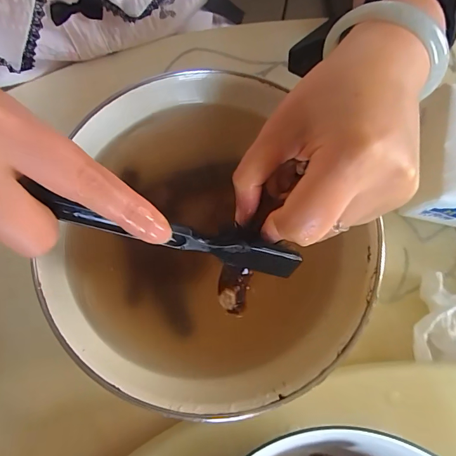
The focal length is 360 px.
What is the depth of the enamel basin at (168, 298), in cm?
24.1
